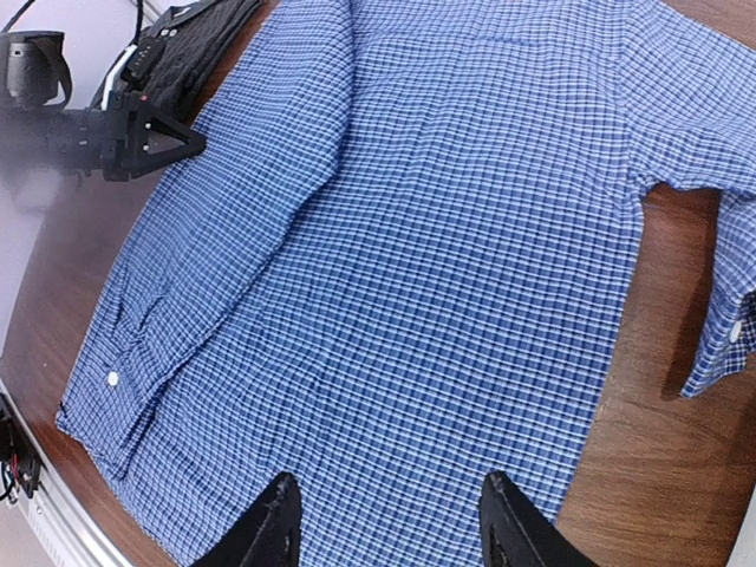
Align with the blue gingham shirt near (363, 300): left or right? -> Left.
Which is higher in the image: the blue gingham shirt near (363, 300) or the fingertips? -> The blue gingham shirt near (363, 300) is higher in the image.
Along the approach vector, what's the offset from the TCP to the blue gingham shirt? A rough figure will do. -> 6 inches.
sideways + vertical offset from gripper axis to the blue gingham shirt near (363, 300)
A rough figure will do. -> Left by 1 inch, down by 1 inch.
